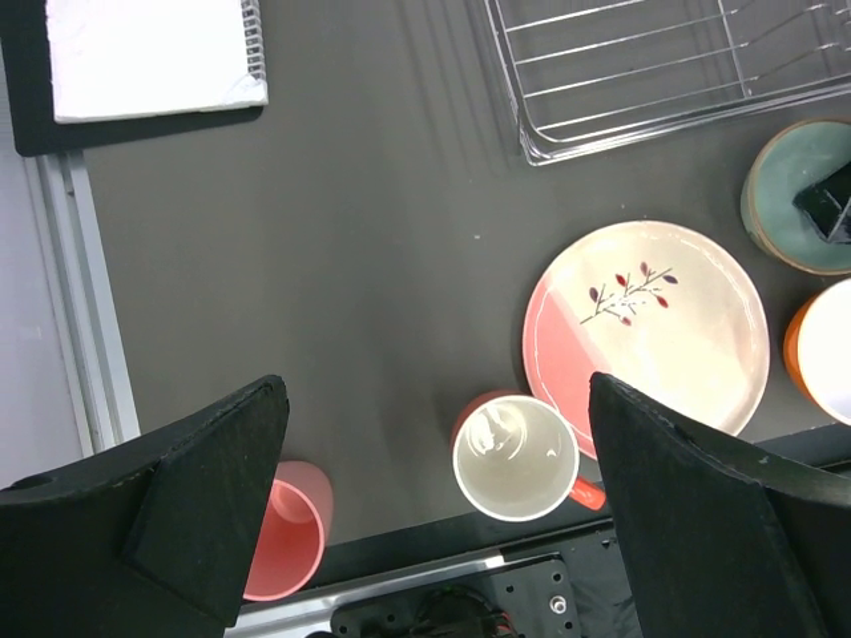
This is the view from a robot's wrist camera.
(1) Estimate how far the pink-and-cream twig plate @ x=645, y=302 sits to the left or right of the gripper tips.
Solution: From here, 17.8 centimetres to the right.
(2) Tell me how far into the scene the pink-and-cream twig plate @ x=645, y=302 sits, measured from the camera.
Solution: Approximately 43.9 centimetres.
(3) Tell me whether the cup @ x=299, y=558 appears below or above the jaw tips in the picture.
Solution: The cup @ x=299, y=558 appears below the jaw tips in the picture.
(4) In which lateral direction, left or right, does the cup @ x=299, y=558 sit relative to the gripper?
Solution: Hmm, left.
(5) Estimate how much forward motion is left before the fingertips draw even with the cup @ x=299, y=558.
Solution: I'd say 2.1 centimetres.
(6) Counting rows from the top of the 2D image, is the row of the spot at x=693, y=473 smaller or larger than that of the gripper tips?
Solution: The row number is larger for the spot at x=693, y=473.
